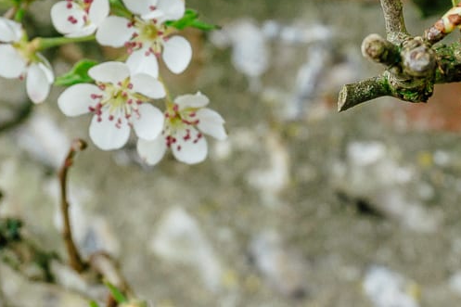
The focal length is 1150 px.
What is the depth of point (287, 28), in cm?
55.0
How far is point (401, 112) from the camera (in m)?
0.54
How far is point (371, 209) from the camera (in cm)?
53.6
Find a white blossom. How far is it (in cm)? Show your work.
Position in the image: (116, 104)
Edges: (58, 96), (161, 111)
Apparent size = √((161 − 58)² + (111 − 96)²) = 104 px
Actual size ≈ 3.4 cm
Distance from the camera = focal length × actual size / apparent size = 1150 × 3.4 / 104 = 37.6 cm
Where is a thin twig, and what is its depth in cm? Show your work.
Position in the image: (66, 208)
Edges: (72, 141), (72, 269)
Apparent size = 269 − 141 = 128 px
Actual size ≈ 5.0 cm
Distance from the camera = focal length × actual size / apparent size = 1150 × 5.0 / 128 = 44.9 cm
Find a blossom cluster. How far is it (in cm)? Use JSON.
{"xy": [114, 80], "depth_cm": 36.8}
